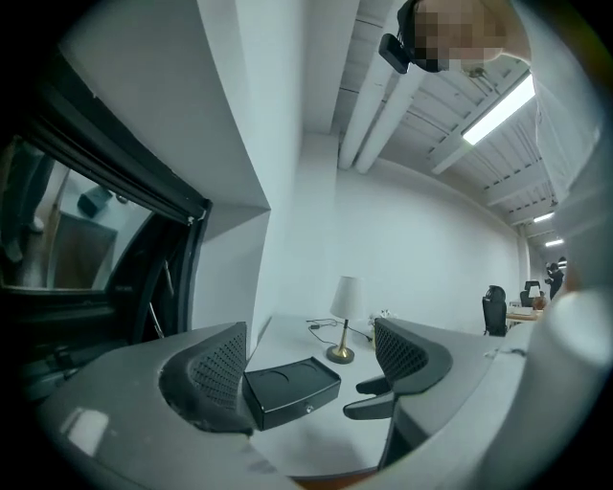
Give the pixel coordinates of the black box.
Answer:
(289, 387)

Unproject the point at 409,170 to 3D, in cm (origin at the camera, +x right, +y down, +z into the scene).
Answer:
(141.3, -104.7, 164.4)

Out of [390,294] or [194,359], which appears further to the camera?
[390,294]

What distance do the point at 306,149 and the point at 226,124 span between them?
1348mm

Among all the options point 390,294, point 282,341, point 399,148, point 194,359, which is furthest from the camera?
point 399,148

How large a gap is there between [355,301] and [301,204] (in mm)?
926

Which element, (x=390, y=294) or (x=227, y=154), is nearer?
(x=227, y=154)

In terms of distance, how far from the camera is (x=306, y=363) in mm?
392

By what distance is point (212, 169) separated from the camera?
32.8cm

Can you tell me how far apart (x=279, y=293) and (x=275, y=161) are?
2.997ft

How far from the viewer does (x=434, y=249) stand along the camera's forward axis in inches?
57.15

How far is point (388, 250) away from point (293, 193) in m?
1.095

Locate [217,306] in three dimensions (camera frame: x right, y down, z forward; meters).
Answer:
(-0.359, 0.244, 0.495)

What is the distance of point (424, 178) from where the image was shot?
166.2 cm

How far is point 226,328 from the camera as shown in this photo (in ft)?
0.239

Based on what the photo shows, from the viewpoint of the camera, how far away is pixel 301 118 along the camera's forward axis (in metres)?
0.909

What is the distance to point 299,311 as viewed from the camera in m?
1.074

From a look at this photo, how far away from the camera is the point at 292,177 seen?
41.20 inches
